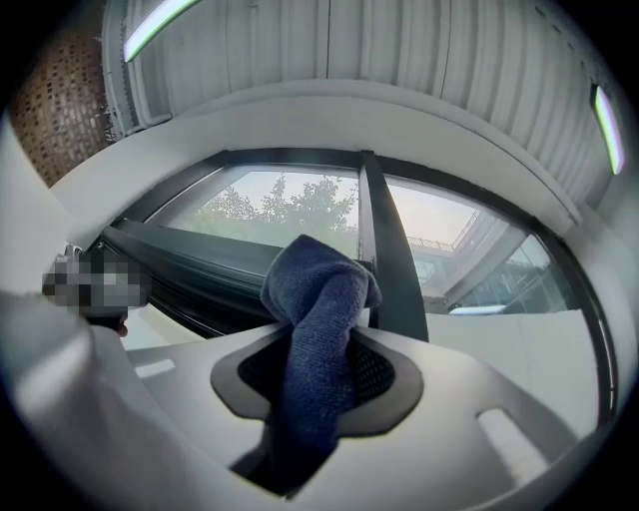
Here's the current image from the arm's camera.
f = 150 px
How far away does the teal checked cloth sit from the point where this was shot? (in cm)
not in view
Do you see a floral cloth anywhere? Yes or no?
no
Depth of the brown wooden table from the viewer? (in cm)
not in this picture
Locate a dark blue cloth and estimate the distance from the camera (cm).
(317,300), 8.9 cm
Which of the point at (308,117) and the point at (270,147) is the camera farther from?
the point at (270,147)
